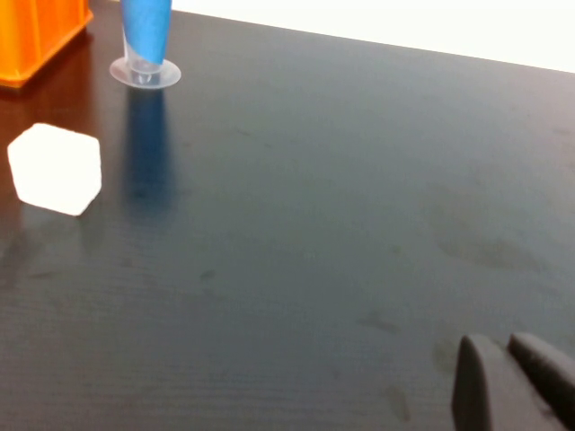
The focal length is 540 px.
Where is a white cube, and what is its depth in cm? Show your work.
Location: (57, 167)
Opposite edges: (43, 208), (65, 129)
Size in the image = √((65 − 43)² + (208 − 129)²) = 82 px
Physical size ≈ 4.3 cm
Distance from the camera = focal length × physical size / size in the image = 540 × 4.3 / 82 = 28.3 cm
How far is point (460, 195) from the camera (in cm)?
36.1
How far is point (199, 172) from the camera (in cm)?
33.4
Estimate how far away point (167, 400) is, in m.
0.211
